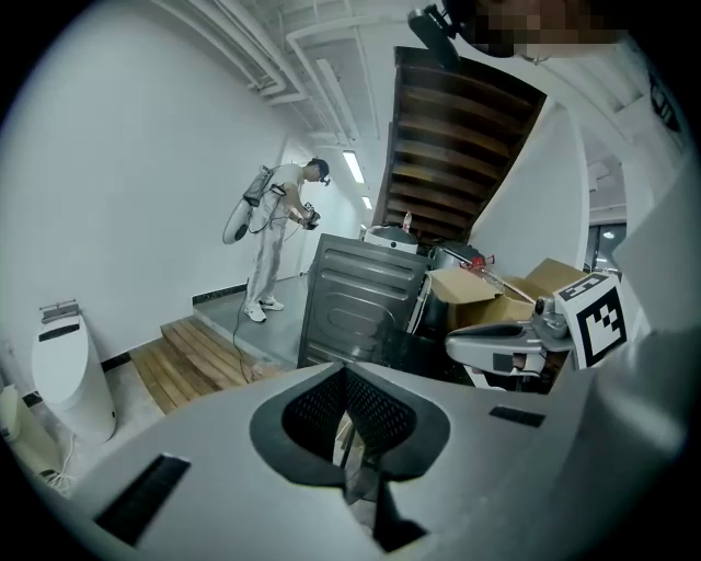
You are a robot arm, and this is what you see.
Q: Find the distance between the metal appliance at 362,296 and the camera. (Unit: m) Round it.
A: Around 0.76 m.
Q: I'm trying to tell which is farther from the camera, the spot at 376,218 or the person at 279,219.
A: It would be the spot at 376,218.
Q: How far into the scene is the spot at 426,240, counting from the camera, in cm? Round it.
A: That's 240 cm.
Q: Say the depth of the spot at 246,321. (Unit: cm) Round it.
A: It's 132 cm away.
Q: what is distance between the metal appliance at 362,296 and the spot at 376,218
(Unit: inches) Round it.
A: Looks like 80 in.
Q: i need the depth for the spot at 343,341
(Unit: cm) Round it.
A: About 82 cm from the camera.
